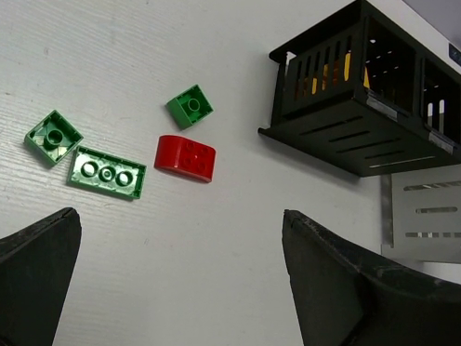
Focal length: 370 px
After mirroring the image top-to-bottom, on which side of the gripper, left or right, would the square green brick at pixel (54,138) sit?

Left

Between the claim that the square green brick at pixel (54,138) is further left than the small green brick at pixel (190,107) and the claim that the small green brick at pixel (190,107) is further left than the square green brick at pixel (54,138), which is mistaken, the first claim or the second claim?

The second claim

